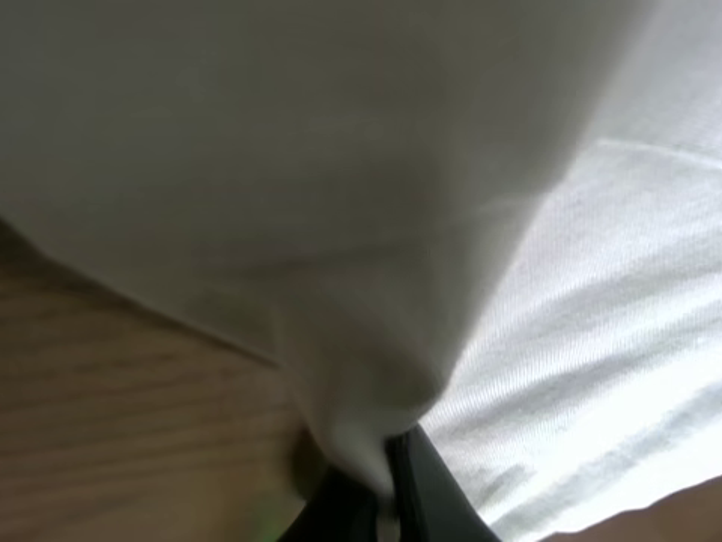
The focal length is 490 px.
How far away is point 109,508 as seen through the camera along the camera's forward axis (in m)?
0.116

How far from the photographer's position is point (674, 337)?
0.385ft

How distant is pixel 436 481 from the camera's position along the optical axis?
67 millimetres

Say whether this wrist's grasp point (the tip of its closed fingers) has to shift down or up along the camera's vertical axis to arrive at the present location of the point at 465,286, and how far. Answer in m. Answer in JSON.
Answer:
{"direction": "up", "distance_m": 0.031}

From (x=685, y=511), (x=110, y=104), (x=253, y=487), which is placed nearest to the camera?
(x=110, y=104)

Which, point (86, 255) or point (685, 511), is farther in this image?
point (685, 511)

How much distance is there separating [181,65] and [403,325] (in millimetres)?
55

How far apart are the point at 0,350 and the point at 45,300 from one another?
0.014m

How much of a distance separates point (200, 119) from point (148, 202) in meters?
0.014

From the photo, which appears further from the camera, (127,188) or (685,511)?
(685,511)

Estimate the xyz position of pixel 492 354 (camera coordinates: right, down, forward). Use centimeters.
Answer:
(2.8, 1.8, 10.3)

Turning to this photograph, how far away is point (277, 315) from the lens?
3.34 inches

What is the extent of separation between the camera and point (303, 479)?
121 mm

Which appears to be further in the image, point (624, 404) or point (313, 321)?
point (624, 404)

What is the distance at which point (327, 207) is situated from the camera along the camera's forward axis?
7.3 centimetres

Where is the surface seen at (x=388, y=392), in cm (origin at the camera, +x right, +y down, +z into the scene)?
(0.6, 2.5, 9.9)

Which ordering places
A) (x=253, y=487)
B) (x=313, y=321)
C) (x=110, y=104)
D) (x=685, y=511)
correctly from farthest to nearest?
(x=685, y=511) > (x=253, y=487) > (x=313, y=321) > (x=110, y=104)

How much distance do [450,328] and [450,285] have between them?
1.1cm

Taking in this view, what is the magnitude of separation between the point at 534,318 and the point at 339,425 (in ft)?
0.152

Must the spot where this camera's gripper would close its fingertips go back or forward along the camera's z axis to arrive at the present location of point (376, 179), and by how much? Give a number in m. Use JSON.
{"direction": "back", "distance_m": 0.023}

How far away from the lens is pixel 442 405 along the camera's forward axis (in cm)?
10.9

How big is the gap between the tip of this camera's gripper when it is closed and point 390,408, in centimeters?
0.9

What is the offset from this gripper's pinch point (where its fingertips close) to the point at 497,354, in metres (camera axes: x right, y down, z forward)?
(0.025, -0.016, 0.008)

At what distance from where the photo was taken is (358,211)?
0.075 metres

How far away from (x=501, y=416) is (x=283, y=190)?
81 mm

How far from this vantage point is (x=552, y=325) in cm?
10.3

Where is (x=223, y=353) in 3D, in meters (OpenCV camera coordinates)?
(-0.024, 0.014, 0.087)
